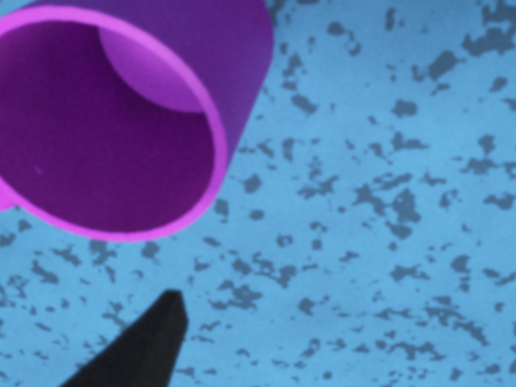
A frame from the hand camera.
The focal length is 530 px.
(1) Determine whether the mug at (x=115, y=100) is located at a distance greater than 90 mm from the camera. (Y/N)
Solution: Y
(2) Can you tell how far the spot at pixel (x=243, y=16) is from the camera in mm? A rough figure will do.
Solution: 172
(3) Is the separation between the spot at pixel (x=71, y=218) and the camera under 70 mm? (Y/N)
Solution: N
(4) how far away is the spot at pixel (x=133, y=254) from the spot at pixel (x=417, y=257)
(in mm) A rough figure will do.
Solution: 143
